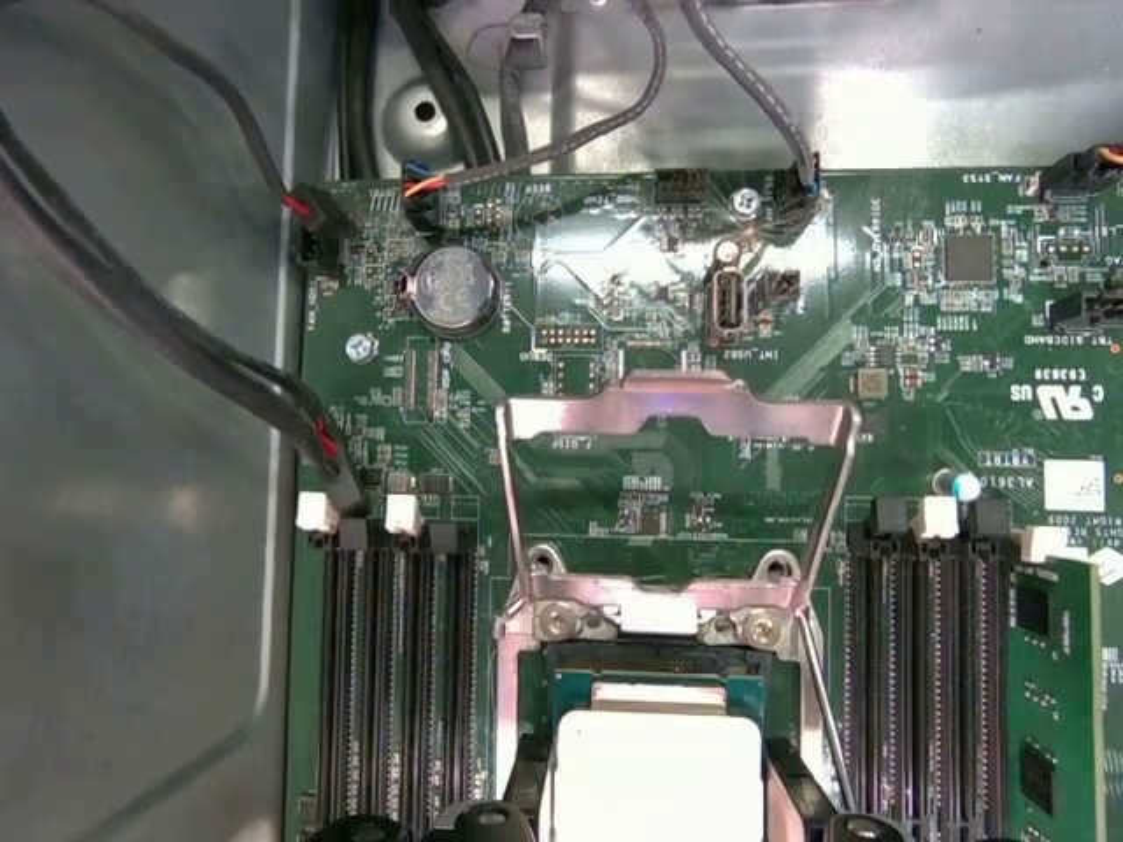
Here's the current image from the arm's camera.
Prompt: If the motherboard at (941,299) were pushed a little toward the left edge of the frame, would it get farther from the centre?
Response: No

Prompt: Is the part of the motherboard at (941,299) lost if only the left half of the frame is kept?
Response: Yes

